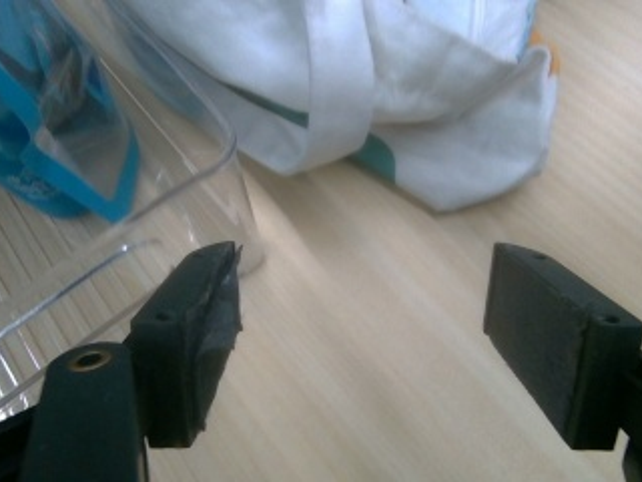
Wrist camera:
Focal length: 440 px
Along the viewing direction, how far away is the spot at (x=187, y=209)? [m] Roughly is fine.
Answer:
0.21 meters
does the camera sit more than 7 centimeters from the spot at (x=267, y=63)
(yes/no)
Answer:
yes
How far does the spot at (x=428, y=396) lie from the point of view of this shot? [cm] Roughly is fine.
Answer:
17 centimeters
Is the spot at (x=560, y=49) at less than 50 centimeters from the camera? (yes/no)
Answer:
yes
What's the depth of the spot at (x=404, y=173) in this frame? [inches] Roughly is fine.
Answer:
8 inches
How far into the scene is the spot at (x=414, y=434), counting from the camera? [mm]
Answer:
165 millimeters
